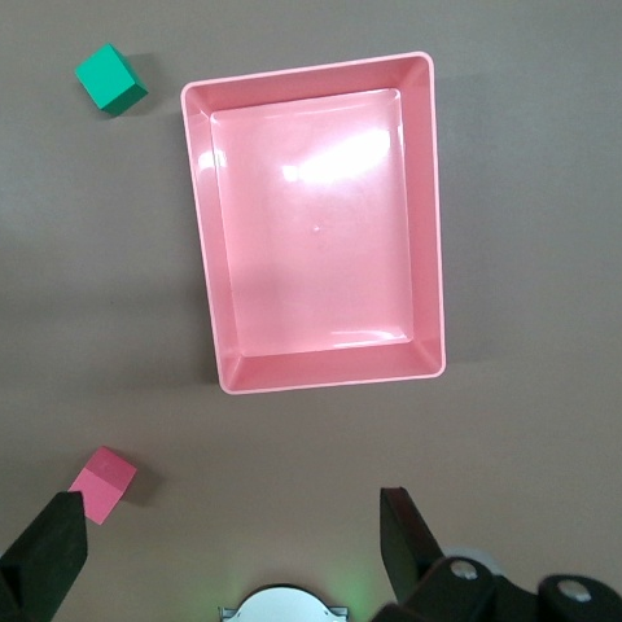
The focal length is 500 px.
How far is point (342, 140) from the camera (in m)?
0.56
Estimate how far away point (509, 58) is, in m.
0.53
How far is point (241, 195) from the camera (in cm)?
58.9
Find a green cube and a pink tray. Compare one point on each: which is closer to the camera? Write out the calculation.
Green cube: pixel (109, 78), depth ≈ 52.1 cm
Pink tray: pixel (316, 175), depth ≈ 57.7 cm
Depths: 52.1 < 57.7
Answer: green cube
